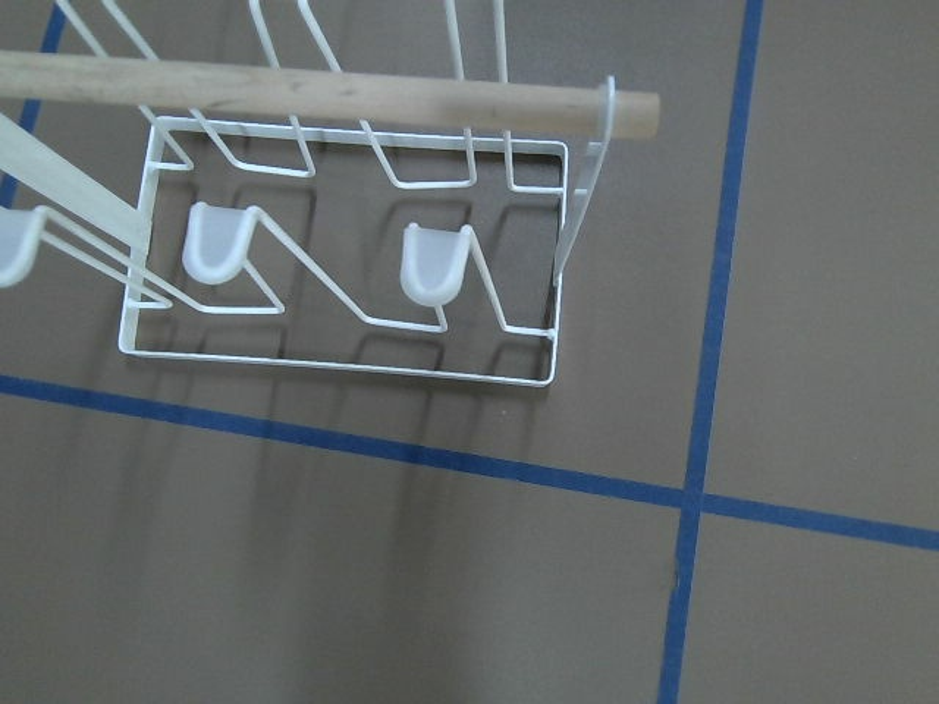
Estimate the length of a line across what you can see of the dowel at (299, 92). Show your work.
True span ≈ 1.2 cm
Edge pixels: (298, 115), (301, 71)
Span in pixels = sqrt((301 - 298)^2 + (115 - 71)^2) = 44 px
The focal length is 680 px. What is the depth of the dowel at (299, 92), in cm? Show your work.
Distance from the camera = focal length * true span / span in pixels = 680 * 1.2 / 44 = 18.5 cm
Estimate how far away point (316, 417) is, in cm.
36.0
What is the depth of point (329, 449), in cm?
35.7
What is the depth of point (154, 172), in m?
0.378
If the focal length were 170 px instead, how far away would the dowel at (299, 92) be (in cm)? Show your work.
Distance from the camera = focal length * true span / span in pixels = 170 * 1.2 / 44 = 4.6 cm
